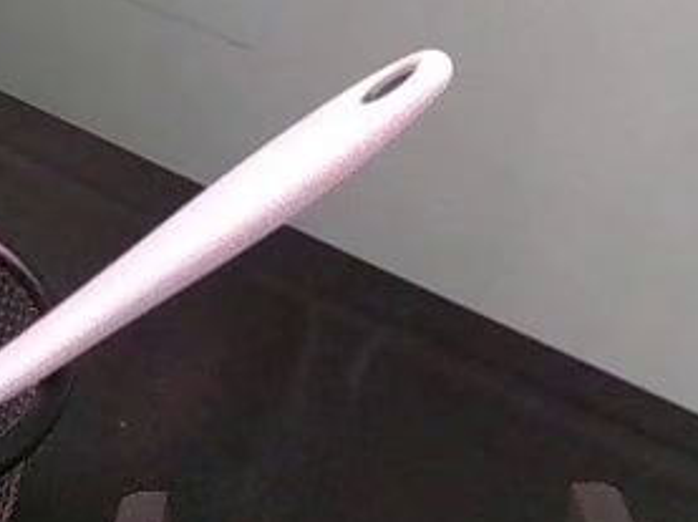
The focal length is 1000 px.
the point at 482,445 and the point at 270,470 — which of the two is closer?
the point at 270,470

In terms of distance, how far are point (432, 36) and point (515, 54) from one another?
0.06 meters

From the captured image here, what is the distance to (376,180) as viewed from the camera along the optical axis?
763 mm

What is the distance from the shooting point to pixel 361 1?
0.70m

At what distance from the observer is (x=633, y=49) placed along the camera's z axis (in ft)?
2.19

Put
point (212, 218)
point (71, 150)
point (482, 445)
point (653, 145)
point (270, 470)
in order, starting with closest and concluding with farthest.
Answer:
point (212, 218) → point (270, 470) → point (482, 445) → point (71, 150) → point (653, 145)

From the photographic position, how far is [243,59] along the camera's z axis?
74.5 centimetres

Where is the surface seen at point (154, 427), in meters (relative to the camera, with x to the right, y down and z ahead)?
(-0.063, 0.053, 0.327)

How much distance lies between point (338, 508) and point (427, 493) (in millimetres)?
34

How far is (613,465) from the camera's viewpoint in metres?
0.38

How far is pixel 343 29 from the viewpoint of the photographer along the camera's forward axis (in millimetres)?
713

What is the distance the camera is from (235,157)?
785 mm

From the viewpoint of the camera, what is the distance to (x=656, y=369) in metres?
0.77

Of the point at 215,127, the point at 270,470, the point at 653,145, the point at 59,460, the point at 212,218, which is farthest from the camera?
the point at 215,127

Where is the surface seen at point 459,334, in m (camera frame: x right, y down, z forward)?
(0.045, 0.029, 0.416)

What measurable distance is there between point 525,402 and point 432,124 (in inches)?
14.50

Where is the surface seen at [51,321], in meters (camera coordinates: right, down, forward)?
(-0.052, 0.010, 0.174)

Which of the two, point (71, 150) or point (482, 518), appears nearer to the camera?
point (482, 518)

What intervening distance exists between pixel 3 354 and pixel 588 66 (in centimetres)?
57.3

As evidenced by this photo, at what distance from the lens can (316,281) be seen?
41.2 centimetres

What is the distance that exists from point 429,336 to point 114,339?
0.13 meters

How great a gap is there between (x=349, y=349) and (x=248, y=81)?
413 mm

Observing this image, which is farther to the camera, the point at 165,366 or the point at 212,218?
the point at 165,366
